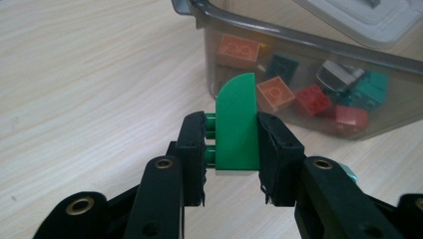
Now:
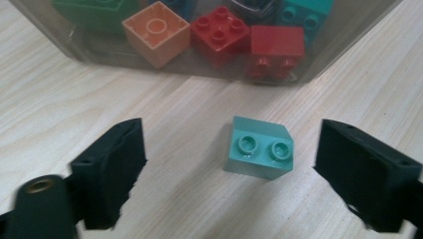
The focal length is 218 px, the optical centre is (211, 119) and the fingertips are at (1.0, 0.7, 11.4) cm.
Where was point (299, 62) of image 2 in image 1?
[361, 129]
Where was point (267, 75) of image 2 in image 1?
[339, 133]
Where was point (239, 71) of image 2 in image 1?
[319, 126]
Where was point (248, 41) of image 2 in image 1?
[332, 112]
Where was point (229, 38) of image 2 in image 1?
[319, 107]
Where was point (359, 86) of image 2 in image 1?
[395, 147]
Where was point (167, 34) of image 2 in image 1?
[281, 99]
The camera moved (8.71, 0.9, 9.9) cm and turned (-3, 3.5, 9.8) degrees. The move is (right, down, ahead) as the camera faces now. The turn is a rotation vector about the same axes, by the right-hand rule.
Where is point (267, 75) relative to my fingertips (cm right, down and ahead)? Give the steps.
Match in image 1: (339, 133)
Lens distortion: small
Without the rotation = (339, 133) rotated by (3, -3.5, -9.8) degrees = (321, 101)
Shift in x = 321 − 267 = 54 px
Pixels from centre = 321 − 211 = 110 px
Depth = (focal length × move right − pixels from centre × move ahead) / shift = (218 × 8.71 − 110 × 9.9) / 54 = (1898.78 − 1089) / 54 = 809.78 / 54 = 15.0 cm
Right of the camera = (x − centre x) × depth / focal length = (267 − 211) × 15.0 / 218 = 3.9 cm
Down from the camera = (y − centre y) × depth / focal length = (75 − 119) × 15.0 / 218 = -3.0 cm
Offset = (right, down, depth) − fingertips = (3.9, -3.0, 15.0) − (1.0, 0.7, 11.4) = (2.9, -3.7, 3.6) cm
Would closing now pinch that exact spot? no
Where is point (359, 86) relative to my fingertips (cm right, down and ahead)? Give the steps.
Match in image 1: (395, 147)
Lens distortion: small, but the shift is too small to rely on once the turn is undone
Depth by eye ≈ 16.3 cm
Right of the camera ≈ 11.2 cm
Down from the camera ≈ -2.6 cm
Offset = (right, down, depth) − fingertips = (11.2, -2.6, 16.3) − (1.0, 0.7, 11.4) = (10.2, -3.3, 4.9) cm
Would closing now pinch that exact spot? no
